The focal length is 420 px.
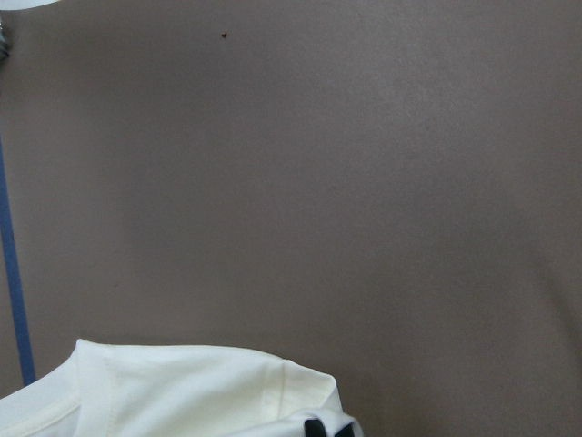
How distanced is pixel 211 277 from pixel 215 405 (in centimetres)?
7.3

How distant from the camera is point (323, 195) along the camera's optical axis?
0.247 meters

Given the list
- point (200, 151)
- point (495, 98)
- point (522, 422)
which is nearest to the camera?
point (522, 422)

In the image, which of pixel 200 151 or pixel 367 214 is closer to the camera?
pixel 367 214

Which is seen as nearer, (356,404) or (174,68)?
(356,404)

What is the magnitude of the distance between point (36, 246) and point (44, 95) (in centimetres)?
10.9

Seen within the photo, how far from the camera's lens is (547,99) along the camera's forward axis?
22.7 centimetres

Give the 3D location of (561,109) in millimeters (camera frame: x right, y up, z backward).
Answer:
(144, 58, -225)

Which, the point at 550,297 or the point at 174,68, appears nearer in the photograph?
the point at 550,297

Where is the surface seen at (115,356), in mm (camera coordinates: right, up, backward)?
(-110, -86, -260)

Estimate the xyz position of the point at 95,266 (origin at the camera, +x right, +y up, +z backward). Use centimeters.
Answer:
(-12.8, -3.2, -27.4)

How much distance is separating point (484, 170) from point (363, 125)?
71 mm

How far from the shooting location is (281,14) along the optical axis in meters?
0.269

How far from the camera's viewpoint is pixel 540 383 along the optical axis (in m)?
0.209

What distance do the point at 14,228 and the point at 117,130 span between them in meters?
0.101

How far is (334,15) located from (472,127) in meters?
0.110

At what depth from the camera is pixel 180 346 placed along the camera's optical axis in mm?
251

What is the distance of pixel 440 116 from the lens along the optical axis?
238 mm

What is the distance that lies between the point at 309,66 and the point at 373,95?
1.74 inches

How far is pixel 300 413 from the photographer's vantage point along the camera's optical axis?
0.180 metres

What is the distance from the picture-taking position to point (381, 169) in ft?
0.792

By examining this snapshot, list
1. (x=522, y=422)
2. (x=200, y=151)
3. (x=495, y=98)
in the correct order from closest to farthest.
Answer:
(x=522, y=422) < (x=495, y=98) < (x=200, y=151)

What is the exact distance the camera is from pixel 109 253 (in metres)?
0.273
